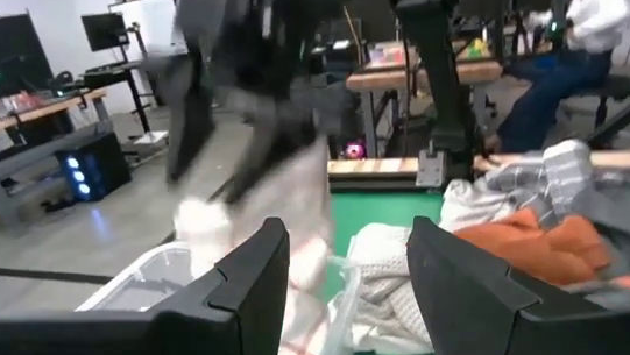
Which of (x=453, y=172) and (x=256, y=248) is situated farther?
(x=453, y=172)

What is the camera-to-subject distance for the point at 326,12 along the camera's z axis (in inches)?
11.79

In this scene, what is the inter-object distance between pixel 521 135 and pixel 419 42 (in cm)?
257.0

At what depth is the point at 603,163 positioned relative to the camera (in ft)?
2.50

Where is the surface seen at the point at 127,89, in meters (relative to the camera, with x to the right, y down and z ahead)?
(-2.236, -1.054, 4.436)

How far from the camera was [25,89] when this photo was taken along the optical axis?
3265mm

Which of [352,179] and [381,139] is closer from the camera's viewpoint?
[352,179]

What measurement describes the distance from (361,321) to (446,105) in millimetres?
397

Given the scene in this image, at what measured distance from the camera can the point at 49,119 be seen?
3.31 m

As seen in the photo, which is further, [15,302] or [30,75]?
[30,75]

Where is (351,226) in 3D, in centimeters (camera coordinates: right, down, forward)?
(6.7, 9.1, 70.9)

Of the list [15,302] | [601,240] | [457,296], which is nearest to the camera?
[457,296]

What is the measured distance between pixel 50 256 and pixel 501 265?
9.919ft

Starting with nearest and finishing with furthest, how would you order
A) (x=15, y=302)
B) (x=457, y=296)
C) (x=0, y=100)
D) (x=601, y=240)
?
(x=457, y=296)
(x=601, y=240)
(x=15, y=302)
(x=0, y=100)

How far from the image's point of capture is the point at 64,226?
9.365 ft

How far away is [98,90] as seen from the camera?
348.6 centimetres

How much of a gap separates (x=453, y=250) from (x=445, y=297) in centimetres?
1.0

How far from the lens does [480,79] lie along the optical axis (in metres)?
2.05

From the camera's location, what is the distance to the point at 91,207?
3.11m

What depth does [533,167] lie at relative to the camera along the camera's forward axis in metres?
0.62

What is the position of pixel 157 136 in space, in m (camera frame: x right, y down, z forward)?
(-1.786, -0.463, 4.247)

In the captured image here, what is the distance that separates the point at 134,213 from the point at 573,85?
332.2 cm

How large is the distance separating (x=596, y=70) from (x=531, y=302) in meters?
3.21
